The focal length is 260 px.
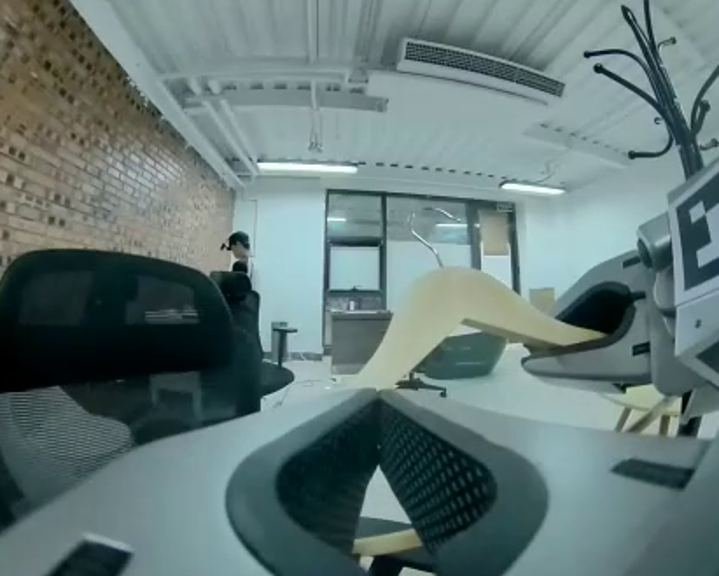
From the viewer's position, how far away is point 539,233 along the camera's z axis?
5.335 m

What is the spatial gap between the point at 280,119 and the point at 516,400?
481.0 centimetres

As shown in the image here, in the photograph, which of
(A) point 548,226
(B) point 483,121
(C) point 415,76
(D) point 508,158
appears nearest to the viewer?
(C) point 415,76

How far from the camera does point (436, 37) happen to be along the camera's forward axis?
1775 mm

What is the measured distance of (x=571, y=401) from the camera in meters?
2.365

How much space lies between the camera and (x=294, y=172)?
4945mm

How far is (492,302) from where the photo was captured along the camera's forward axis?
0.191m

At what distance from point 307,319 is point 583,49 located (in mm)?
5713

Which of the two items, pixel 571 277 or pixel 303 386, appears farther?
pixel 571 277

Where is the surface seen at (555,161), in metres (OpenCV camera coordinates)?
(3.751, -2.326, 3.949)

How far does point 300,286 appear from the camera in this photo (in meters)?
5.153

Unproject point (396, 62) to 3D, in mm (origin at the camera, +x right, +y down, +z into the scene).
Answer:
(338, -2224, 2054)

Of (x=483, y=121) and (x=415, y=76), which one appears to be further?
(x=483, y=121)

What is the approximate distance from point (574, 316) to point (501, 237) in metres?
6.519

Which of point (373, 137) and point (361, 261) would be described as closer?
point (373, 137)

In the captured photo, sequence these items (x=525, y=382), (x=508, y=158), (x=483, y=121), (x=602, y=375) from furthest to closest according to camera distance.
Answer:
(x=508, y=158) > (x=525, y=382) > (x=483, y=121) > (x=602, y=375)

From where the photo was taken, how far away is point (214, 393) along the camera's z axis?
472 mm

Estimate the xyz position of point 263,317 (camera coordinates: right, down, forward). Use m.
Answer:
(-1.833, 0.590, 4.992)

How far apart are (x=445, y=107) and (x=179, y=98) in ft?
10.246

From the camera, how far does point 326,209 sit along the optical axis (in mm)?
5382

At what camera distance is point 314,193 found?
5.271 metres

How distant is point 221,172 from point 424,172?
3.886 metres

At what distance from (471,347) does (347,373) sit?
6.457 feet
